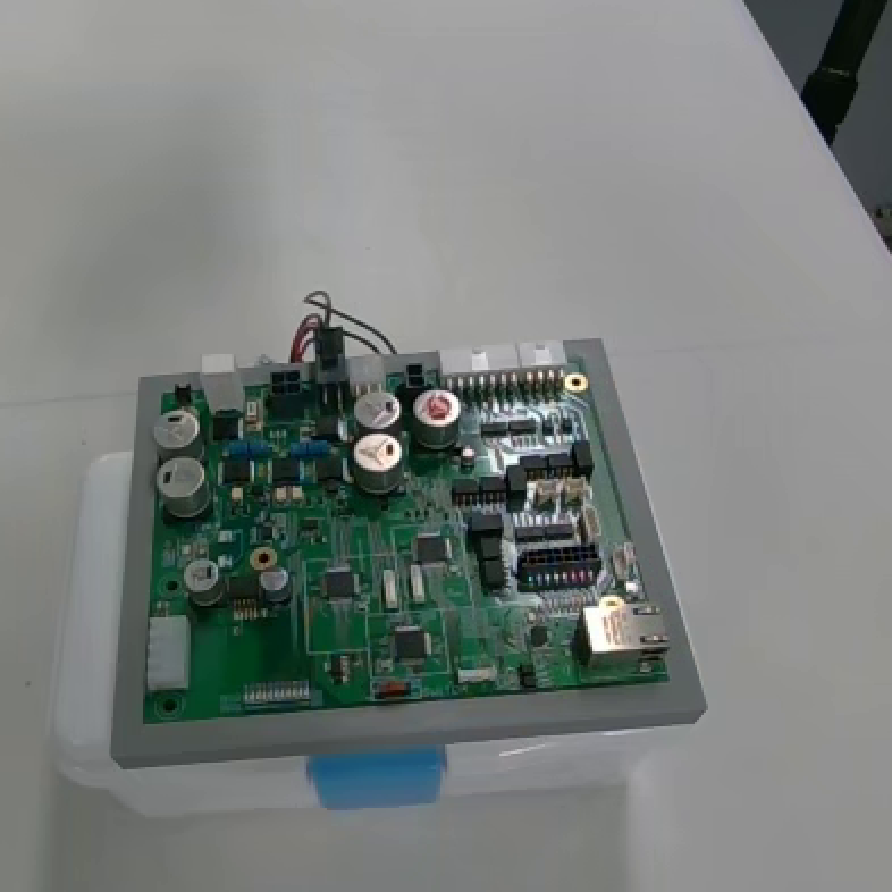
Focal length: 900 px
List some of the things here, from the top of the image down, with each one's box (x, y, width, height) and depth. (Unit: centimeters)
- gray rectangular tray: [111, 340, 595, 429]; 28.4 cm
- green circuit board: [143, 361, 524, 363]; 31.1 cm

